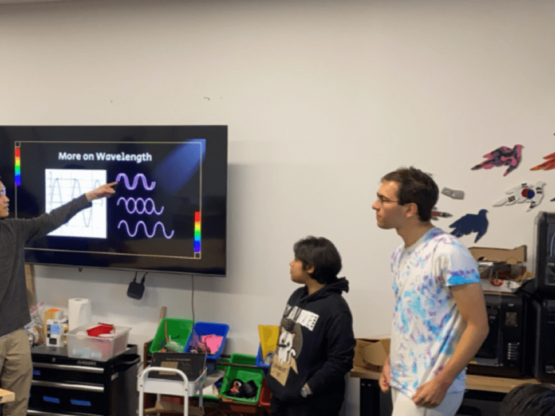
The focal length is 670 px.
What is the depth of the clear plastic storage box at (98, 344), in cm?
383.4
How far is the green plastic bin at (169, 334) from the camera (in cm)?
410.2
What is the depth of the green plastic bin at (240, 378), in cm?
385.7
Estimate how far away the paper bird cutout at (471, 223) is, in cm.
366.6
